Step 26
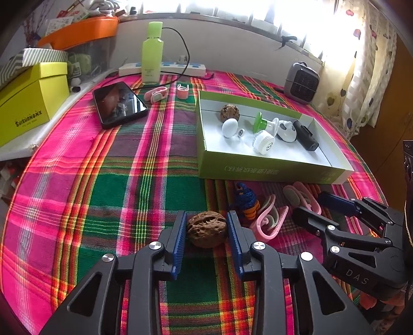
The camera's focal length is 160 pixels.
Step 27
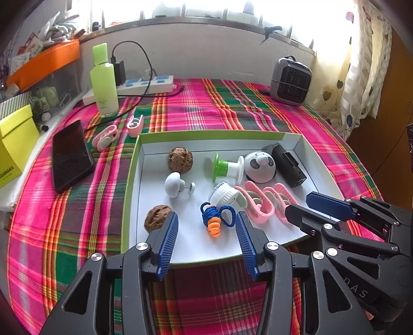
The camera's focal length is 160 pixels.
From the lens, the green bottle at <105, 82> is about 21 cm away.
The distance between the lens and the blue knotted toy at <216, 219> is 13 cm.
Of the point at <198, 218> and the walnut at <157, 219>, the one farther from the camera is the point at <198, 218>.
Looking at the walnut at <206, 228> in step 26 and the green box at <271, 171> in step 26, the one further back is the green box.
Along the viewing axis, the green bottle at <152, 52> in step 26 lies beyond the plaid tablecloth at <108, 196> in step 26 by 12 cm.
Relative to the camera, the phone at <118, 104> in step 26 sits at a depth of 21 cm.
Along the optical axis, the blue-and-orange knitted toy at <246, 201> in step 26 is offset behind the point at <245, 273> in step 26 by 6 cm.
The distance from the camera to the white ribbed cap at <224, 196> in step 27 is 14 cm.
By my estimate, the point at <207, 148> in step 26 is 18 cm from the camera.
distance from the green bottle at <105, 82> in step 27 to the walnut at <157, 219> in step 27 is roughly 27 cm
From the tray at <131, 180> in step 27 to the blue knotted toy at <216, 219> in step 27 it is 9 cm.
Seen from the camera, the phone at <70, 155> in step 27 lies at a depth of 18 cm.
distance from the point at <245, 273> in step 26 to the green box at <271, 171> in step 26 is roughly 11 cm
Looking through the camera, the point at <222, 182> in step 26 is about 16 cm away.
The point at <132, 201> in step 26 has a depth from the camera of 13 cm.
